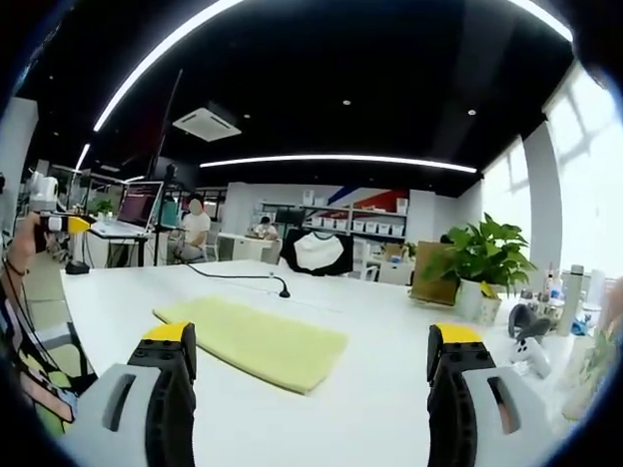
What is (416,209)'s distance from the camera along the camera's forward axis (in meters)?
4.82

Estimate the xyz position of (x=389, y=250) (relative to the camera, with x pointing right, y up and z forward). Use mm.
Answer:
(1183, -265, 3030)

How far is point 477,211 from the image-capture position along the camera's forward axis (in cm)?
333.6

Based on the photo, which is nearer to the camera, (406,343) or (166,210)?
(406,343)

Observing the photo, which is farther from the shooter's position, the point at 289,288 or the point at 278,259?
the point at 278,259

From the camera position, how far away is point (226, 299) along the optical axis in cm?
52.8

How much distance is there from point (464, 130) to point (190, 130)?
14.439 feet

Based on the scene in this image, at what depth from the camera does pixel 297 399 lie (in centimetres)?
20.6

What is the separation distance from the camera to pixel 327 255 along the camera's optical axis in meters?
1.30

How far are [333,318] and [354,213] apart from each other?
4904mm

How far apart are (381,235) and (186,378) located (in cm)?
520.2

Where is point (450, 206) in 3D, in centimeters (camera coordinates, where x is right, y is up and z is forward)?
(361.2, 70.7, 458.3)

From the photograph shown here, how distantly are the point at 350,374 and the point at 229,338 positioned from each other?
22.0 cm

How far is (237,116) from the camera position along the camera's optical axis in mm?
2781

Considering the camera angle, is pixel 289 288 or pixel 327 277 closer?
pixel 289 288

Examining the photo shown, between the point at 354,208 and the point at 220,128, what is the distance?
3.67 metres

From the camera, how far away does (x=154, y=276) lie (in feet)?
1.84

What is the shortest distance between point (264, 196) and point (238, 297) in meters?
5.54

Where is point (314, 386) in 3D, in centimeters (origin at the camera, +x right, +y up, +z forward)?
(0.5, -21.3, 23.6)

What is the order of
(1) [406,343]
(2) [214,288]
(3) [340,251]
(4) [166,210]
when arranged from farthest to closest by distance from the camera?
(4) [166,210] → (3) [340,251] → (2) [214,288] → (1) [406,343]

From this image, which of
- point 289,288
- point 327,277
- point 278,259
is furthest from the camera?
point 278,259

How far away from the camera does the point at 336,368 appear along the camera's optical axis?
292mm

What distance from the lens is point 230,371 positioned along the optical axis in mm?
239
